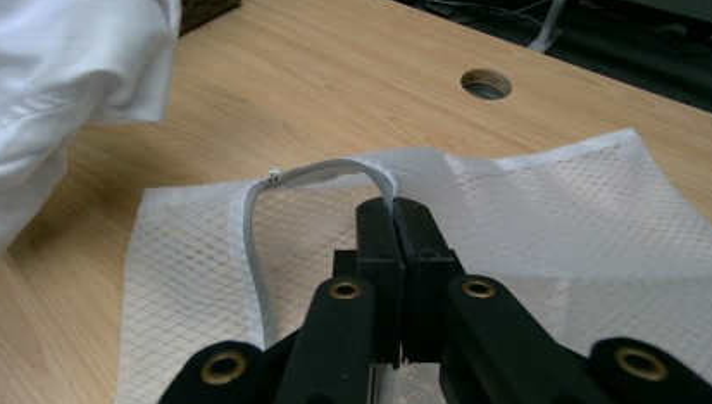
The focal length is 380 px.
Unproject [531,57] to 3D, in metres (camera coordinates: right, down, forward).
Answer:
(0.187, -0.153, 0.395)

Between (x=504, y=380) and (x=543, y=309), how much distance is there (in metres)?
0.207

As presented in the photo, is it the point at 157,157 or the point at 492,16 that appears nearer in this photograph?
the point at 157,157

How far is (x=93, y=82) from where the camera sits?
6.82 inches

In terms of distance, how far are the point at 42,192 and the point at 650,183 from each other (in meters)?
0.410

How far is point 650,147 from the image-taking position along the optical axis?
31.7cm

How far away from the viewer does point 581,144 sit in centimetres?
31.0

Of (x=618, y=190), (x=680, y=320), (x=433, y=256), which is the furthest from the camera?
(x=618, y=190)

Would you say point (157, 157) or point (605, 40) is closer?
point (157, 157)

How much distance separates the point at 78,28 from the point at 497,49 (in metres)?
0.375

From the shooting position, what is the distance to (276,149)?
1.039 feet

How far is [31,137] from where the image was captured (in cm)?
17.3

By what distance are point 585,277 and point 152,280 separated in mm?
279

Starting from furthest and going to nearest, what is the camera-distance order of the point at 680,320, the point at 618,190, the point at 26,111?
the point at 618,190 > the point at 680,320 > the point at 26,111

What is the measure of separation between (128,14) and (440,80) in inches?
10.87

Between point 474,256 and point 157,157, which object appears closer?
point 474,256

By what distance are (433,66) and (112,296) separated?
342 mm

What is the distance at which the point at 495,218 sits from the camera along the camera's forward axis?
0.885ft

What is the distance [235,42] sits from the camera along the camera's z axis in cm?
41.0

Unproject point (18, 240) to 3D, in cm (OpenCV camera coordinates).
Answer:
(-23.6, 2.7, 26.1)

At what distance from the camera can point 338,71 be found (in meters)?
0.381

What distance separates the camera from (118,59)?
0.568 feet

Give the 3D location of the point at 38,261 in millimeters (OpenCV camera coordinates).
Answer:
(-214, 40, 253)
